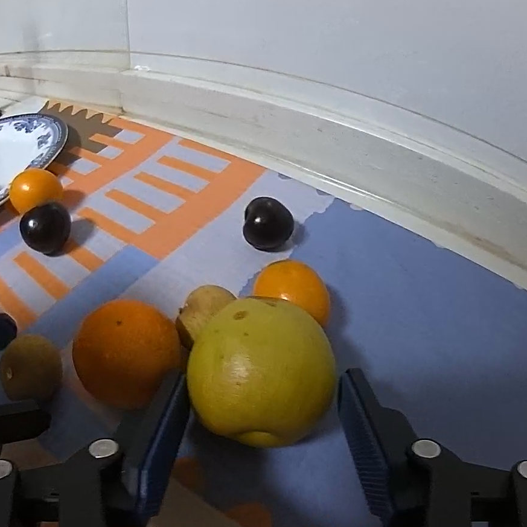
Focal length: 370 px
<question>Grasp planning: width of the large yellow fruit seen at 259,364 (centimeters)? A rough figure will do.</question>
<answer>about 5 cm</answer>
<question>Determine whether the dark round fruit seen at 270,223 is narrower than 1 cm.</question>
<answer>no</answer>
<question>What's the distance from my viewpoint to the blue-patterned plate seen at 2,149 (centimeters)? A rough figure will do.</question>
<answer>about 27 cm</answer>
